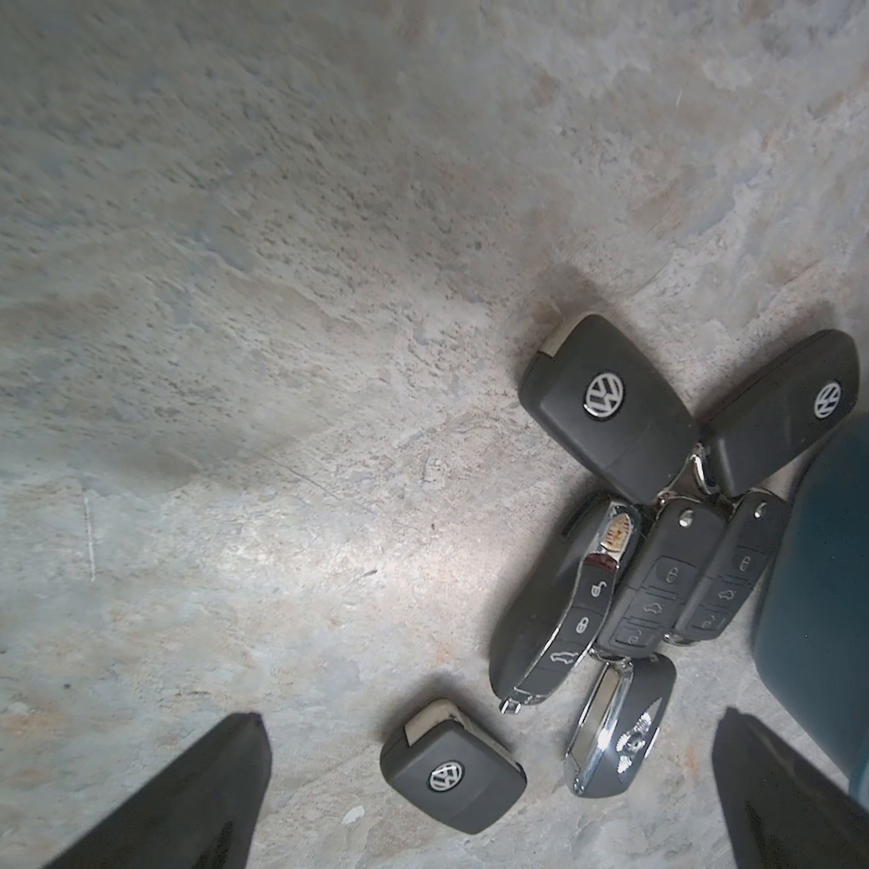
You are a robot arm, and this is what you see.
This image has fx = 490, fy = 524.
Input: Would the black car key at pixel 596,393 go between two walls 2 in apart? Return a boolean.
Output: true
